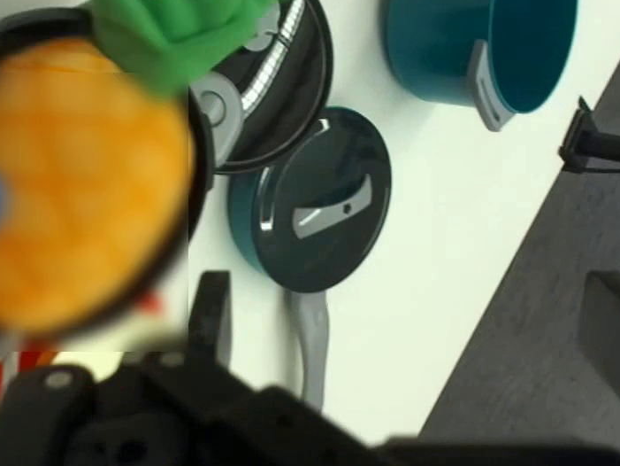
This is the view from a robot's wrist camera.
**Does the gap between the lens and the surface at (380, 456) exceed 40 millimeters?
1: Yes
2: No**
1

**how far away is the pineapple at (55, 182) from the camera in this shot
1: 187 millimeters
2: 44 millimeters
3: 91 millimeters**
1

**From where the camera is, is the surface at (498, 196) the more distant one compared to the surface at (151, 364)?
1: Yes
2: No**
1

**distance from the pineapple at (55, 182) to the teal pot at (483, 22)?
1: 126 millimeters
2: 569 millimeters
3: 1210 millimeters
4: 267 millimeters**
4

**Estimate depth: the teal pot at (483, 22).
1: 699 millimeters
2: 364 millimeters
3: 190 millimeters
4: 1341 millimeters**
2

